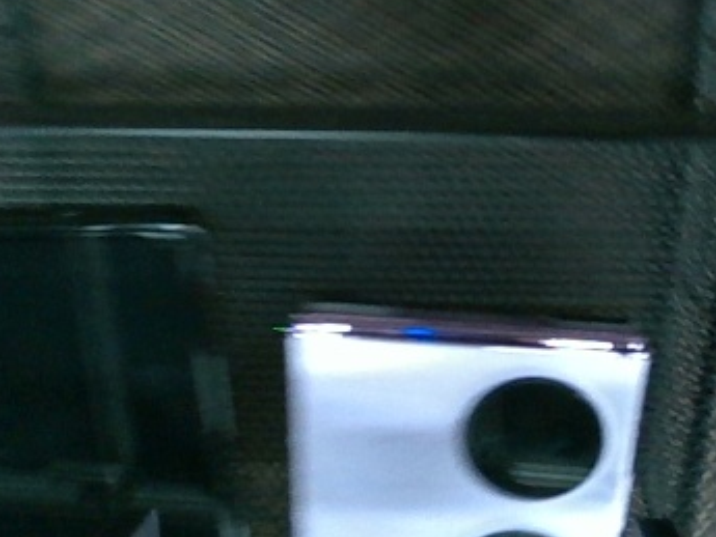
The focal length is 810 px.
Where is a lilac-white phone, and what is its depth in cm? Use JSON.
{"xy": [472, 475], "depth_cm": 17.9}
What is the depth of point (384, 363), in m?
0.170
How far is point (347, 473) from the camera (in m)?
0.180
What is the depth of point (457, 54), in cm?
28.3
